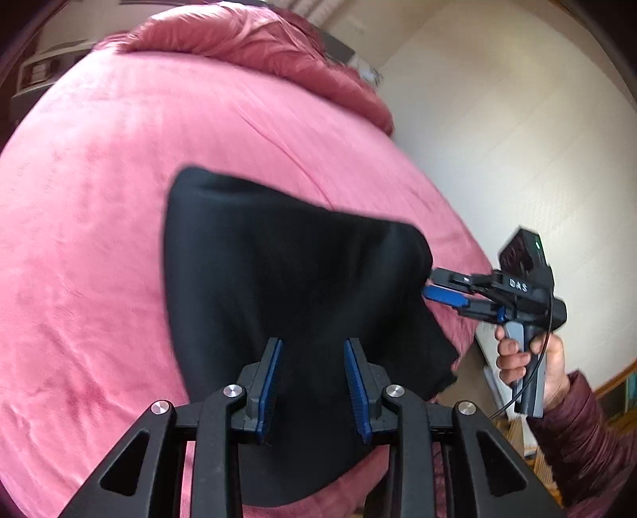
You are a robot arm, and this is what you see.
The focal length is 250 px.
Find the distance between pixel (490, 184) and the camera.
135.6 centimetres.
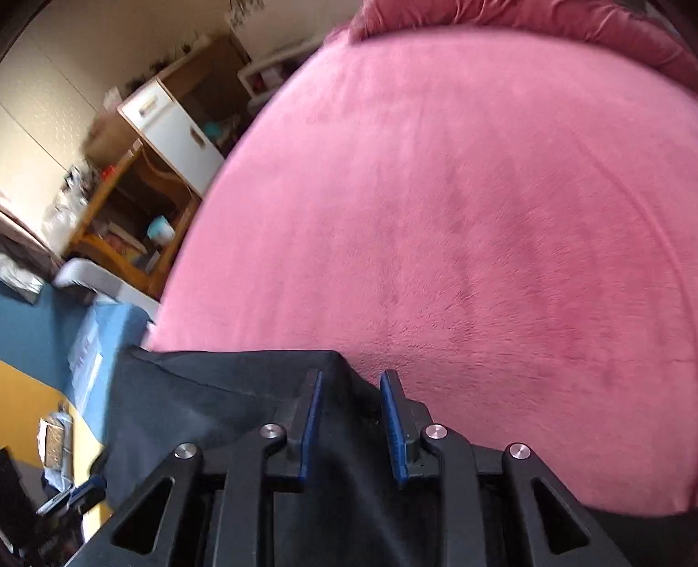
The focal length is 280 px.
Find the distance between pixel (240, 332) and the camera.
20.3 centimetres.
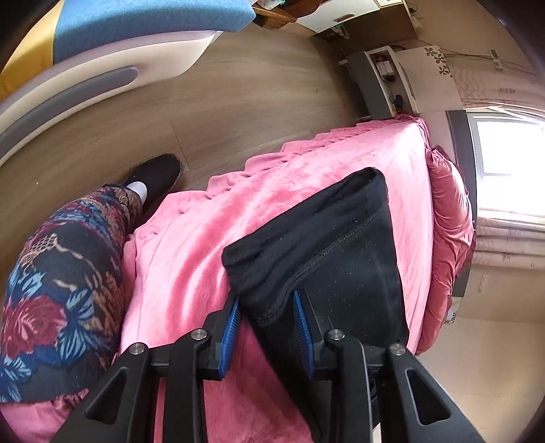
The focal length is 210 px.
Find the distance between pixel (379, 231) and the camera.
18.6 centimetres.
